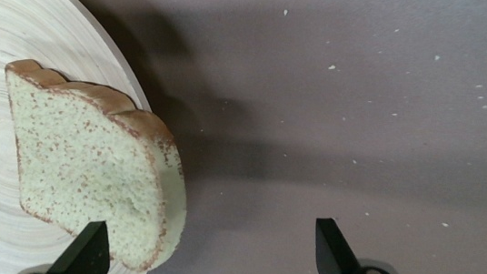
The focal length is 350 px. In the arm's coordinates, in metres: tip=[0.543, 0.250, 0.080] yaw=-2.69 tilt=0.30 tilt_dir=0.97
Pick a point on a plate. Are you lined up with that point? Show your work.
Plate: at (8, 12)
Going straight down, the gripper lands at: (250, 154)
Gap right in the picture ≈ -0.155 m
Gap up in the picture ≈ 0.097 m
Picture right, in the arm's axes = (cos(yaw), sin(yaw)) = (cos(-2.69), sin(-2.69)) = (-0.900, -0.436)
Picture up, in the arm's axes = (-sin(yaw), cos(yaw)) = (0.436, -0.900)
Move = gap right * picture right + gap up * picture up = -0.155 * (-0.900, -0.436) + 0.097 * (0.436, -0.900) = (0.182, -0.020) m
Goal = tip + move = (0.543, 0.250) + (0.182, -0.020) = (0.725, 0.230) m
Length of the move = sqrt(0.182^2 + (-0.020)^2) = 0.183 m
Lined up (within 0.02 m)? 0.183 >= 0.02, so no
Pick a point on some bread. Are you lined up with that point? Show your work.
Bread: at (99, 157)
Going straight down, the gripper lands at: (250, 154)
Gap right in the picture ≈ -0.075 m
Gap up in the picture ≈ 0.015 m
Picture right, in the arm's axes = (cos(yaw), sin(yaw)) = (cos(-2.69), sin(-2.69)) = (-0.900, -0.436)
Picture up, in the arm's axes = (-sin(yaw), cos(yaw)) = (0.436, -0.900)
Move = gap right * picture right + gap up * picture up = -0.075 * (-0.900, -0.436) + 0.015 * (0.436, -0.900) = (0.074, 0.019) m
Goal = tip + move = (0.543, 0.250) + (0.074, 0.019) = (0.617, 0.269) m
Length of the move = sqrt(0.074^2 + 0.019^2) = 0.076 m
Lined up (within 0.02 m)? 0.076 >= 0.02, so no
